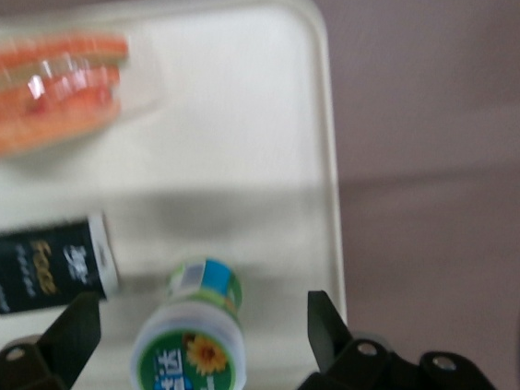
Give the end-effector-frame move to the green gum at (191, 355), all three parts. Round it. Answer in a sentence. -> That's 1 cm to the left, 3 cm down and 0 cm back.
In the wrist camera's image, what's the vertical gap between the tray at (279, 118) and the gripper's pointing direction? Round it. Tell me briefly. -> 8 cm up in the wrist view.
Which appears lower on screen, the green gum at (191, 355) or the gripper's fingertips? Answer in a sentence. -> In the shot, the green gum at (191, 355) appears lower than the gripper's fingertips.
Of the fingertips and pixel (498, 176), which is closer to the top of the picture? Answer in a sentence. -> Pixel (498, 176) is closer to the top edge than the fingertips.
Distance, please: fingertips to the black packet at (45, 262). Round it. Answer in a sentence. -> I estimate 12 cm.
